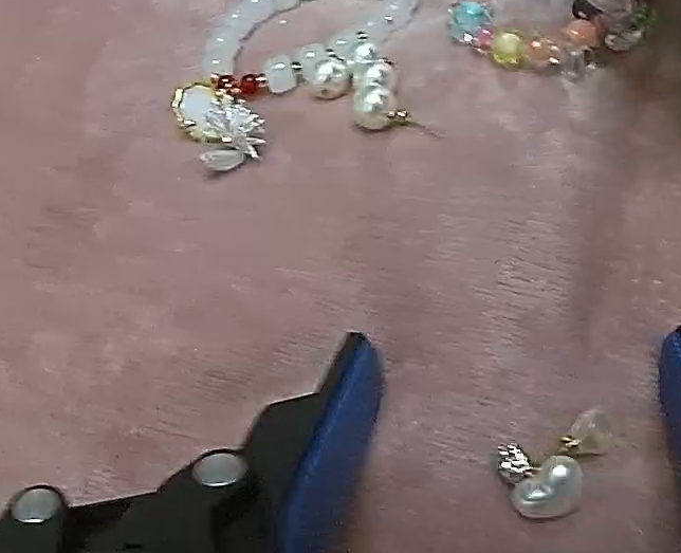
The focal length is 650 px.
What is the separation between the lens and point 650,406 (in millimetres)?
114

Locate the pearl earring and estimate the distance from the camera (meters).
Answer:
(547, 477), 0.113 meters

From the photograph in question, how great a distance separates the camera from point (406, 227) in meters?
0.147

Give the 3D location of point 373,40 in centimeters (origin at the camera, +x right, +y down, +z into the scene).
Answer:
(0.8, -6.8, 18.0)

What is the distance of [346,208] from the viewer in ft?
0.501

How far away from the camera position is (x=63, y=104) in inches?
7.30

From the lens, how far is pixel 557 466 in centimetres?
11.4

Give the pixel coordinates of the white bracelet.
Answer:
(307, 31)

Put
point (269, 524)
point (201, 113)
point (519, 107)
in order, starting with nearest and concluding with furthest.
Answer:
point (269, 524) < point (519, 107) < point (201, 113)

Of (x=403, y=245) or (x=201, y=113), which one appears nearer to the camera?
(x=403, y=245)

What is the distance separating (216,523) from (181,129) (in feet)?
0.406

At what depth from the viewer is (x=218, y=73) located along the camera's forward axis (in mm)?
185

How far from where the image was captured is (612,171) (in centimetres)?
14.0

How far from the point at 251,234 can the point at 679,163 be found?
10.3 cm

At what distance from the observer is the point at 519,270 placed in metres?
0.135

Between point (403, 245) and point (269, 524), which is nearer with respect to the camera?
point (269, 524)

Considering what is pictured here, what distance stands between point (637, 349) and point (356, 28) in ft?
0.405

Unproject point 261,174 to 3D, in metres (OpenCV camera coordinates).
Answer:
(-0.020, -0.025, 0.164)

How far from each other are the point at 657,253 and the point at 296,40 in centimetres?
12.1
